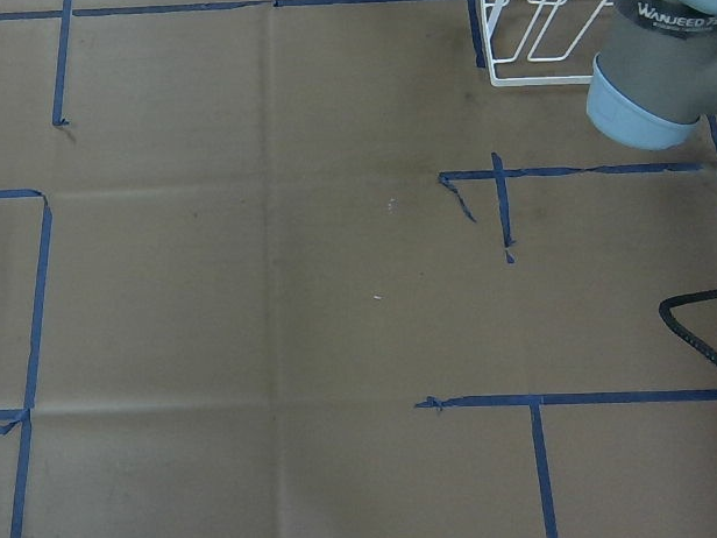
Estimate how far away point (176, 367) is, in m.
0.81
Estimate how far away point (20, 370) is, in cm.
81.3
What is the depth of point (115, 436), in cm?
78.4
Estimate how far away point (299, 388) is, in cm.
79.5
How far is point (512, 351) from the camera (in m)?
0.80
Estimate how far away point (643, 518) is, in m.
0.73
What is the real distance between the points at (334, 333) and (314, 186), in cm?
16.3
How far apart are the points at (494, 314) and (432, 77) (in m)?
0.29
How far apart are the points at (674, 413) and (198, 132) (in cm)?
55.5
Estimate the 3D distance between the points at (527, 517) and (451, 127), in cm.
40.4
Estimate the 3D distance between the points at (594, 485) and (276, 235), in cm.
38.1
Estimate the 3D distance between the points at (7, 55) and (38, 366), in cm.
38.3
